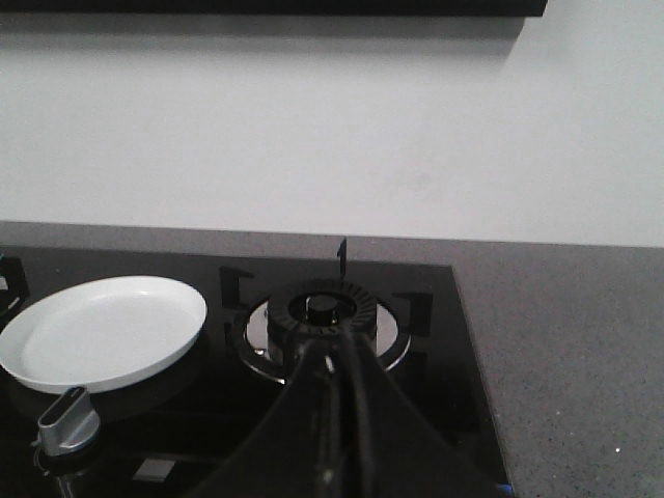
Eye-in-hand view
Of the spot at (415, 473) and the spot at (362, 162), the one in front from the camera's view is the spot at (415, 473).
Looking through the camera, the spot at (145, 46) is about 0.68 meters away.
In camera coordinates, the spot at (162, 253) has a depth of 0.70 meters.
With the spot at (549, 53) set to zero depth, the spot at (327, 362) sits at -0.53 meters.
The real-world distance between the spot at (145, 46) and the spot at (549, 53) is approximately 0.52 meters.
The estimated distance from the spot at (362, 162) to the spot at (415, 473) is 0.67 meters.
